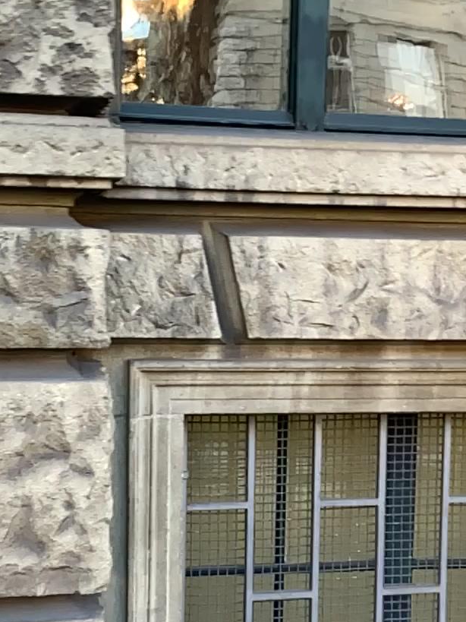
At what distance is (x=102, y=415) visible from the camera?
2.61 meters

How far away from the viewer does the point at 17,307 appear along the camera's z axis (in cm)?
246

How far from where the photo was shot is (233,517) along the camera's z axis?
3.08 metres

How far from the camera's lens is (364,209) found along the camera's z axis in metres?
2.88

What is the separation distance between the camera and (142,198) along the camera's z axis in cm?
268

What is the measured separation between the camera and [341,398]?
300 centimetres

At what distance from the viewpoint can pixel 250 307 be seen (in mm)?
2869

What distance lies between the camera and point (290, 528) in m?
3.11
